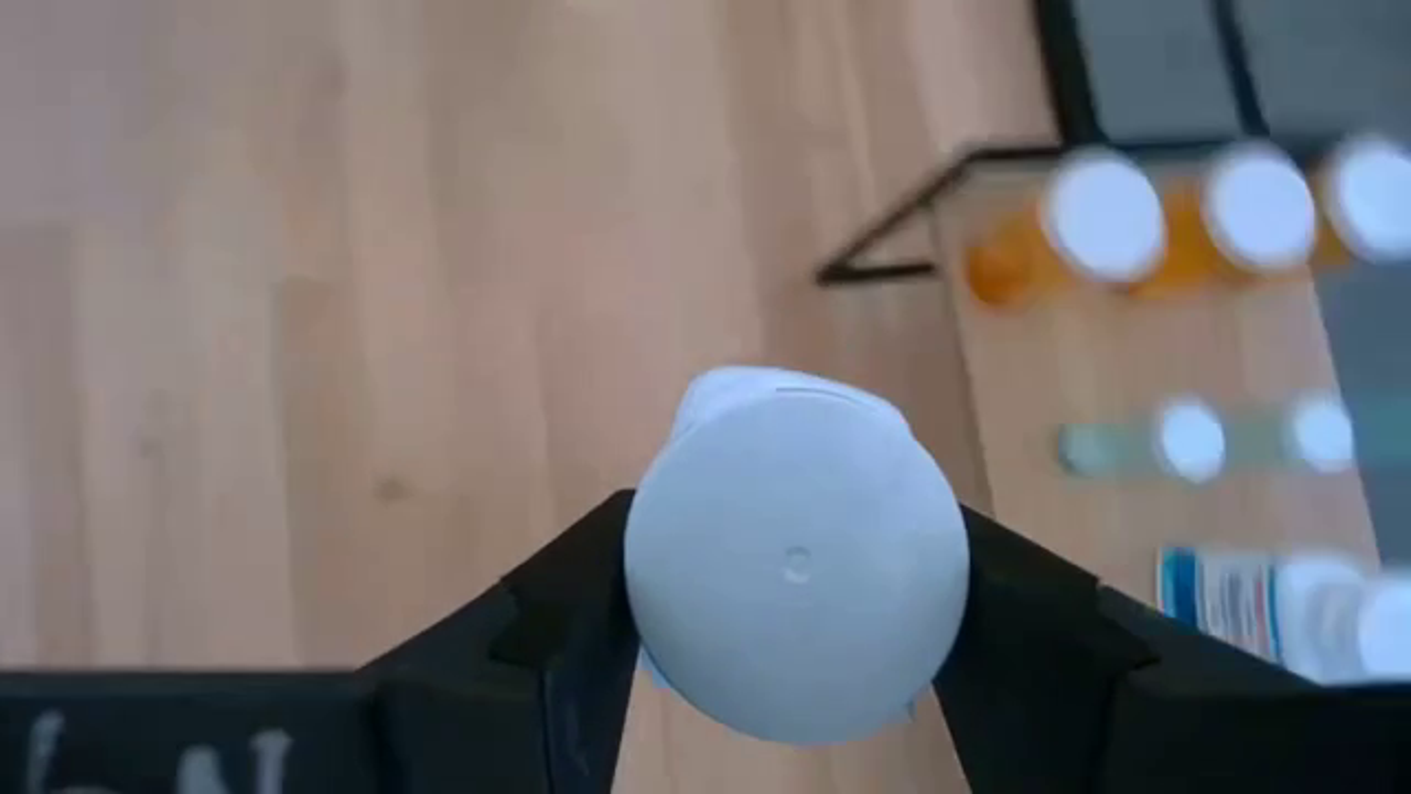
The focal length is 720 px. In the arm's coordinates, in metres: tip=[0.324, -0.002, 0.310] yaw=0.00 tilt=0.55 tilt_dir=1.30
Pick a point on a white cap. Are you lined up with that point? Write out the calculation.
White cap: pixel (796, 550)
Going straight down, the gripper lands at: (775, 518)
Error right in the picture ~ -0.005 m (as if seen from straight overhead; perspective puts the point's pixel right of the landing spot)
Error up in the picture ~ -0.004 m
Picture right, in the arm's axes = (cos(yaw), sin(yaw)) = (cos(0.00), sin(0.00)) = (1.000, 0.000)
Picture up, in the arm's axes = (-sin(yaw), cos(yaw)) = (0.000, 1.000)
Move = error right * picture right + error up * picture up = -0.005 * (1.000, 0.000) + (-0.004) * (0.000, 1.000) = (-0.005, -0.004) m
Target = tip + move = (0.324, -0.002) + (-0.005, -0.004) = (0.319, -0.006) m
Distance to move = sqrt((-0.005)**2 + (-0.004)**2) = 0.006 m
Lined up (within 0.02 m)? 0.006 < 0.02, so yes
